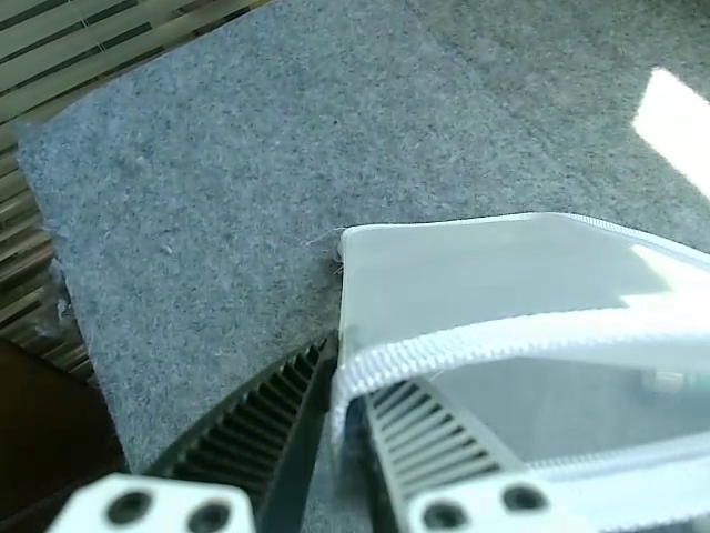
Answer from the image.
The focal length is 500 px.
Question: From the camera, how far is the point at (27,107), in millimetres?
Answer: 386 millimetres

Question: What's the depth to the point at (615,164), in millimetres?
Answer: 301 millimetres

Question: Depth of the point at (115,198) from the viewer, in millimetres?
Answer: 328 millimetres

Question: How far from the camera would you say the point at (304,298) is, in millimetres?
Answer: 281 millimetres

Question: What's the distance from my viewpoint to the point at (253,312), in millimetres?
Answer: 282 millimetres

Question: In terms of distance to the camera, which is greater: the point at (318,77) or the point at (386,220)?
Answer: the point at (318,77)

Question: What is the distance between the point at (304,298) and the point at (615,164), measured point to point, in millimetres?
Answer: 201 millimetres

